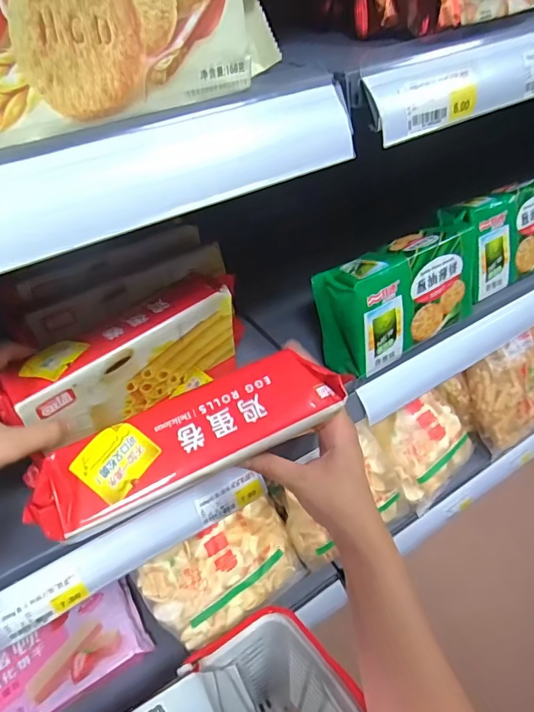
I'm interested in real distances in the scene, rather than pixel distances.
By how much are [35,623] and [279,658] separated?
0.419 metres

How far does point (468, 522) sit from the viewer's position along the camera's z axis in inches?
42.51

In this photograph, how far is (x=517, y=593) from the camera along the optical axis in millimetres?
1024

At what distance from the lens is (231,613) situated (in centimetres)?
63.1

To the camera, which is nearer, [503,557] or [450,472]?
[450,472]

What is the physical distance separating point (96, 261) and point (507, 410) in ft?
2.167

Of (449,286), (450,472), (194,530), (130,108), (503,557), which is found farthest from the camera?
(503,557)

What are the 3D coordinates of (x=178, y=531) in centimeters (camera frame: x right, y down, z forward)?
(-7.5, 14.9, 40.1)

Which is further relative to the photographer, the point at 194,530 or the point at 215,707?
the point at 215,707

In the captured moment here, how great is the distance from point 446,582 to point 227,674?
0.731 meters

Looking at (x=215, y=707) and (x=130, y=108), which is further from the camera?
(x=215, y=707)

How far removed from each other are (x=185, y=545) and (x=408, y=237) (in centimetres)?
48.5

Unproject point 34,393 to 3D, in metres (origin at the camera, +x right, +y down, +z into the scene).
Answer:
(-0.164, 0.027, 0.334)

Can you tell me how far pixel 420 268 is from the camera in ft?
1.490

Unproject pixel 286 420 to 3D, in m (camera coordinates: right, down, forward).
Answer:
(0.013, 0.042, 0.311)

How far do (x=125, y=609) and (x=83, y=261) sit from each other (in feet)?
1.539

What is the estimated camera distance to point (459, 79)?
310mm

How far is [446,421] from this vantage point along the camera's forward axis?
29.79 inches

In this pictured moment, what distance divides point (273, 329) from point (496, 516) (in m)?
0.790

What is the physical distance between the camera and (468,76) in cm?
31.2

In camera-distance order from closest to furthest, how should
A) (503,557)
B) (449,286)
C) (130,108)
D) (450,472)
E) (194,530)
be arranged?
(130,108), (194,530), (449,286), (450,472), (503,557)

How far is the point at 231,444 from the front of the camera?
0.303 metres

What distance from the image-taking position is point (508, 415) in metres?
0.773
